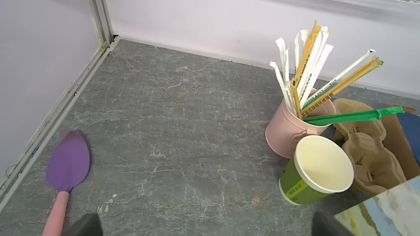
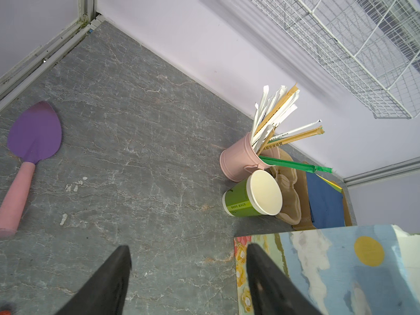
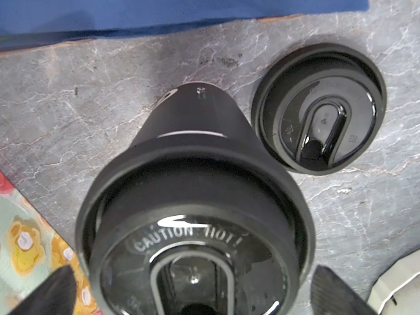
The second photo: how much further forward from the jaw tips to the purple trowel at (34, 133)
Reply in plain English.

The purple trowel at (34, 133) is 231 millimeters ahead.

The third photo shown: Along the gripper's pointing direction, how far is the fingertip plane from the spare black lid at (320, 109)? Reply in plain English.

102 millimeters ahead.

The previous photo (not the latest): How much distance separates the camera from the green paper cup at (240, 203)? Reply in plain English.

Estimated at 378 millimeters.

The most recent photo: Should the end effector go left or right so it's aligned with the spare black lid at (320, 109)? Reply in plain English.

That's right.

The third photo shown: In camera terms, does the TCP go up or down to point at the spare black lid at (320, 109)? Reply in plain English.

In the picture, up.

